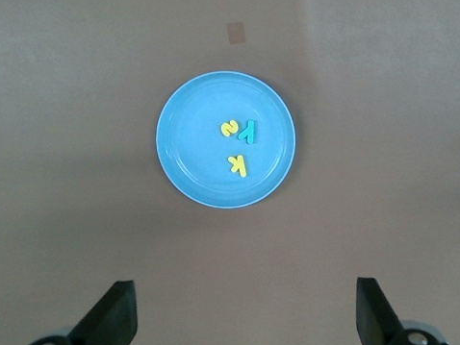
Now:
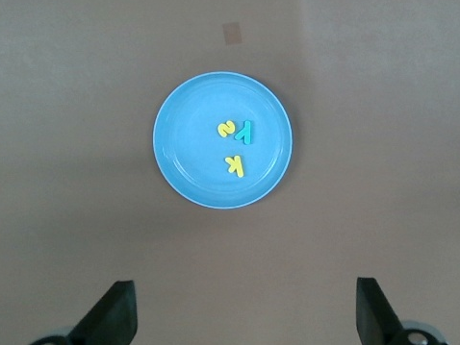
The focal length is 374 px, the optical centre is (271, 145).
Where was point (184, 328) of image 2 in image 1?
[185, 327]
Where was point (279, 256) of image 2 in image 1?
[281, 256]
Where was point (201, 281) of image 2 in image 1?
[203, 280]
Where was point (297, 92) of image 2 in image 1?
[301, 92]
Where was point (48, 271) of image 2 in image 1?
[50, 269]
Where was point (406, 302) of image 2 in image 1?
[407, 303]
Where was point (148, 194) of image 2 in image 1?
[151, 193]
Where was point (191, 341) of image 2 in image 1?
[193, 340]
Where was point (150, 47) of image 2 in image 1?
[154, 46]
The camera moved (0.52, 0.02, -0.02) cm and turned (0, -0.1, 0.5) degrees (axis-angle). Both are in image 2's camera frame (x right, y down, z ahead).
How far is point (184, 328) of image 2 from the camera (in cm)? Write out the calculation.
Match in image 1: (185, 327)
Lens distortion: small
With the camera's turn undone = (185, 327) rotated by (0, 0.1, -0.5) degrees = (187, 328)
Shift in x = 187 - 184 = 3 px, too small to triangulate
Estimated depth: about 60.0 cm
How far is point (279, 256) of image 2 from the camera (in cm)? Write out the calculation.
Match in image 1: (281, 256)
Lens distortion: small
With the camera's turn undone = (281, 256) rotated by (0, 0.1, -0.5) degrees = (283, 256)
Shift in x = 283 - 279 = 4 px, too small to triangulate
Estimated depth: about 58.4 cm
